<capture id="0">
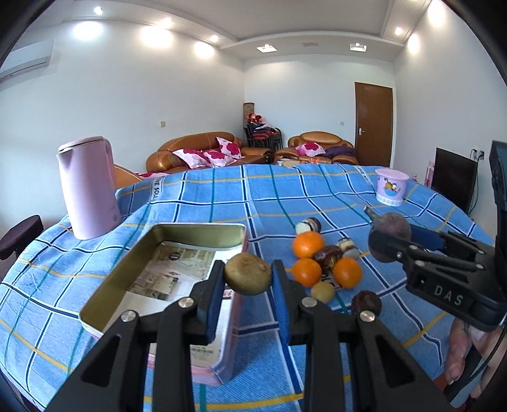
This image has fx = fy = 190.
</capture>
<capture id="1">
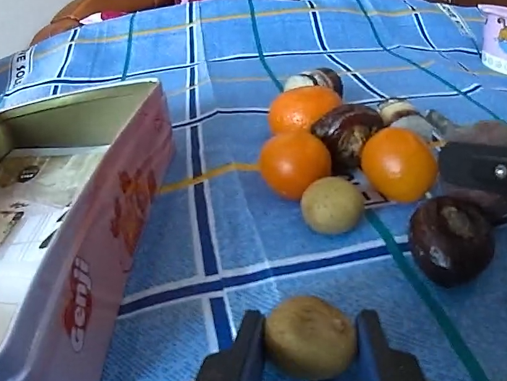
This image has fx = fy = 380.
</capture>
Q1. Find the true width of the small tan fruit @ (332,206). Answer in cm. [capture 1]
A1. 2.8

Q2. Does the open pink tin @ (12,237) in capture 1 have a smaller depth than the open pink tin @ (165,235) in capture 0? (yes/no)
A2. yes

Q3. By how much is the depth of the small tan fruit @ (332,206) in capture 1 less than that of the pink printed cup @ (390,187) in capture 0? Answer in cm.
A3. 24.3

